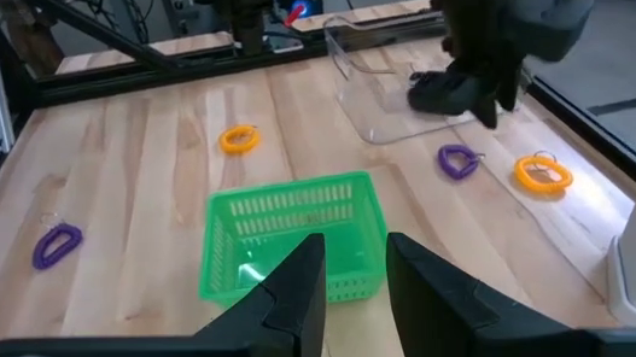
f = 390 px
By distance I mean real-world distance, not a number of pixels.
the point at x=287, y=28 to the point at x=546, y=41 dist - 49.0 centimeters
the point at x=421, y=83 z distance from camera - 35.0 centimeters
far object the point at x=44, y=297 vs the point at x=287, y=28 - The point at x=287, y=28
less depth (the point at x=363, y=16 vs the point at x=365, y=181) - The point at x=365, y=181
